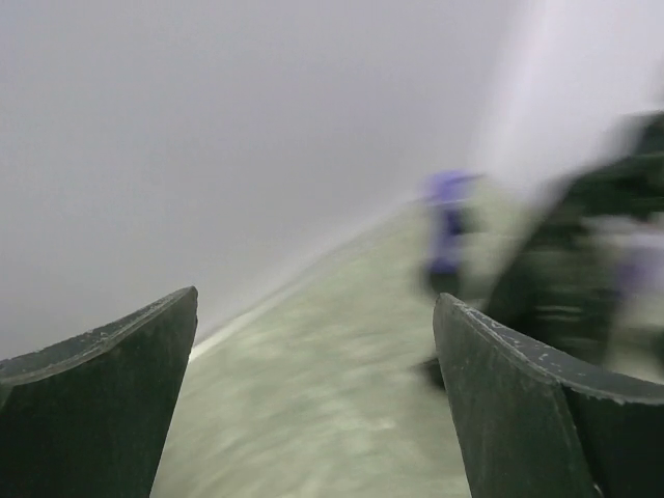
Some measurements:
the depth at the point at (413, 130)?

Roughly 0.830 m.

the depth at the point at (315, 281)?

Roughly 0.826 m.

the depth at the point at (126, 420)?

Roughly 0.098 m.

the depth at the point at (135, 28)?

Roughly 0.393 m.

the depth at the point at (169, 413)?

Roughly 0.126 m.

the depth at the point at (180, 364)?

Roughly 0.132 m.

